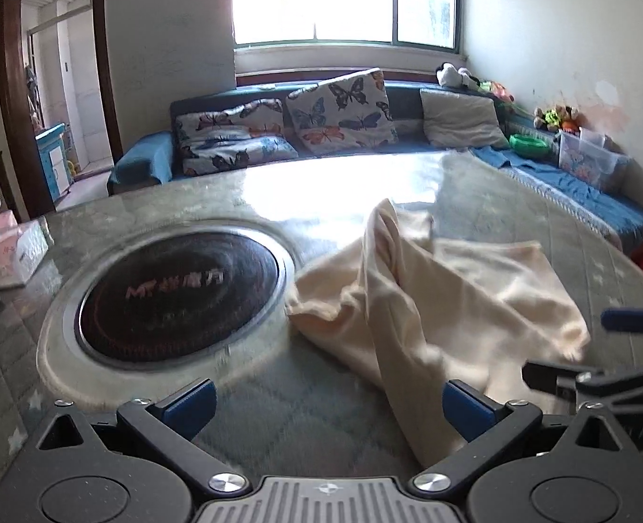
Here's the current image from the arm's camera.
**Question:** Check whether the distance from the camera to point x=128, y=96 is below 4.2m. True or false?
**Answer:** true

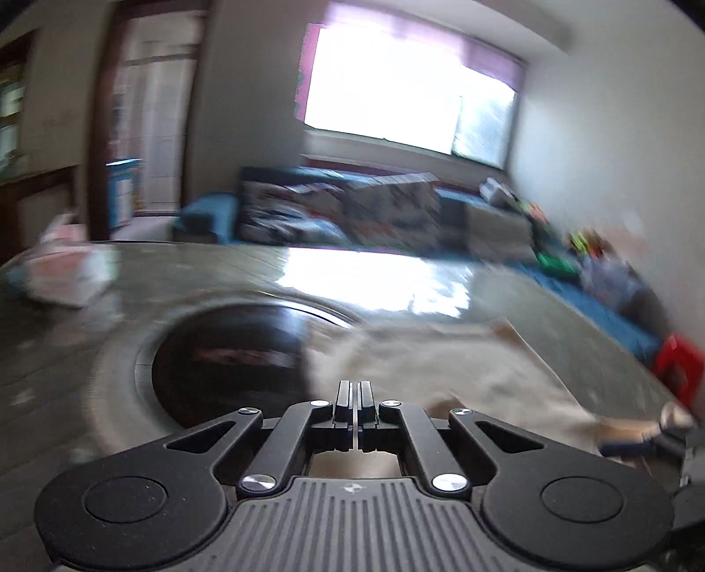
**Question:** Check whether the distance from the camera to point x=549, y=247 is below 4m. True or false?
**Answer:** true

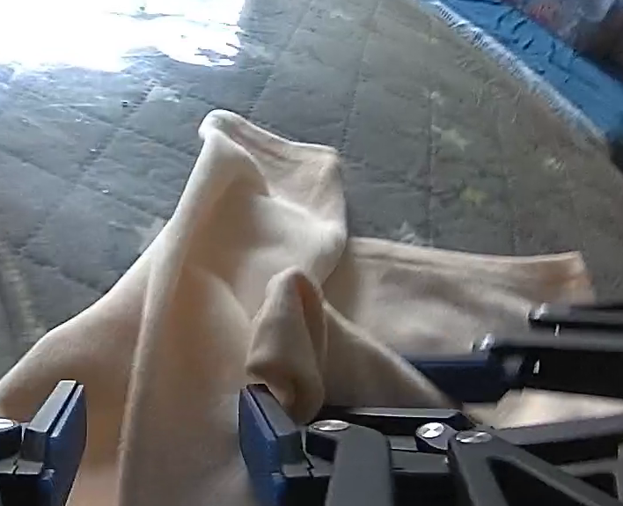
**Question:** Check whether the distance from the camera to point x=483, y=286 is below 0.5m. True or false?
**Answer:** true

